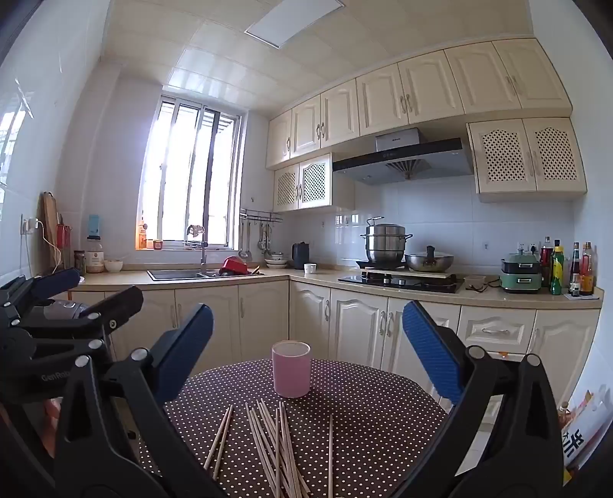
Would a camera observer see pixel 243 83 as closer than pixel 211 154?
Yes

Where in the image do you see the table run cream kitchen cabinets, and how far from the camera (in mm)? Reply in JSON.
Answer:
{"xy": [345, 318], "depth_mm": 1436}

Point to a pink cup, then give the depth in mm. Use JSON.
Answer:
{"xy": [291, 368], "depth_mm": 433}

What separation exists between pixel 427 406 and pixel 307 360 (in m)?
0.287

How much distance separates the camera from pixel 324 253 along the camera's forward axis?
2.430 metres

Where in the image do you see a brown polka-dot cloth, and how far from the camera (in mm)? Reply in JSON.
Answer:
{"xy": [368, 414], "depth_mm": 364}

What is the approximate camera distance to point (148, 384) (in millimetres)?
54

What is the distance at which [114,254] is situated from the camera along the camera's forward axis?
136.3 centimetres

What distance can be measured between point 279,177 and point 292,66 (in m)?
1.200

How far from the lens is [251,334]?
156.9 centimetres

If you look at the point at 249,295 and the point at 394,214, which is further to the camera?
the point at 394,214

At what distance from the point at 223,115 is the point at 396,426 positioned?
273.5 cm

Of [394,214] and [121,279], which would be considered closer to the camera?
[121,279]

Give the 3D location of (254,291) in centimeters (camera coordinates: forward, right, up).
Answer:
(160.3, -37.1, -38.4)

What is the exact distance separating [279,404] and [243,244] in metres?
1.963

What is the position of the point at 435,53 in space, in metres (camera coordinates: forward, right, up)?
(1.088, 0.897, 1.287)

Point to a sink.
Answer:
(180, 274)

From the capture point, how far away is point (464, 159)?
1.127m

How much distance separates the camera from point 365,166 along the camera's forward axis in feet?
4.996

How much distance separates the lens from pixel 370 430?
0.312 metres

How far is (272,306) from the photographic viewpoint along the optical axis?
5.624 feet
